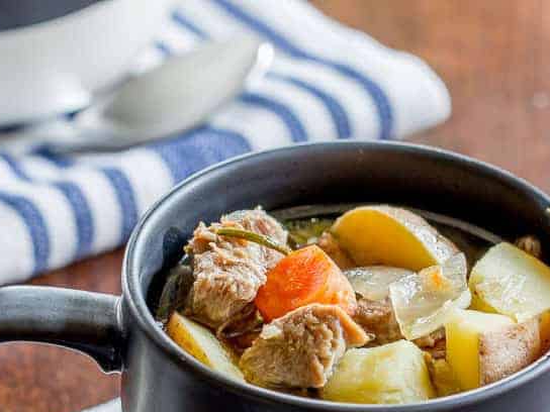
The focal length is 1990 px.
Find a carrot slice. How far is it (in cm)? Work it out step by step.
Pixel: (304, 284)
Edges: (256, 294), (346, 277)
Apparent size = √((346 - 256)² + (294 - 277)²) = 92 px
True size ≈ 2.1 cm
Depth = focal length × true size / apparent size = 1990 × 2.1 / 92 = 45.4 cm
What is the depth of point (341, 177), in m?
0.50
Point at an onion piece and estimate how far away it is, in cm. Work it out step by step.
Pixel: (430, 297)
Edges: (397, 322), (465, 266)
Apparent size = √((465 - 397)² + (322 - 266)²) = 88 px
True size ≈ 2.1 cm
Depth = focal length × true size / apparent size = 1990 × 2.1 / 88 = 47.5 cm
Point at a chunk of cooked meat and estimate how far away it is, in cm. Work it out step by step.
Pixel: (301, 347)
Edges: (244, 373), (355, 322)
Apparent size = √((355 - 244)² + (373 - 322)²) = 122 px
True size ≈ 2.7 cm
Depth = focal length × true size / apparent size = 1990 × 2.7 / 122 = 44.0 cm
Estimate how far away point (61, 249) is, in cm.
63.9
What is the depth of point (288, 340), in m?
0.44
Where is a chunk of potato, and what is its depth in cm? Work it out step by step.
Pixel: (390, 238)
Edges: (331, 227), (458, 251)
Apparent size = √((458 - 331)² + (251 - 227)²) = 129 px
True size ≈ 3.1 cm
Depth = focal length × true size / apparent size = 1990 × 3.1 / 129 = 47.8 cm
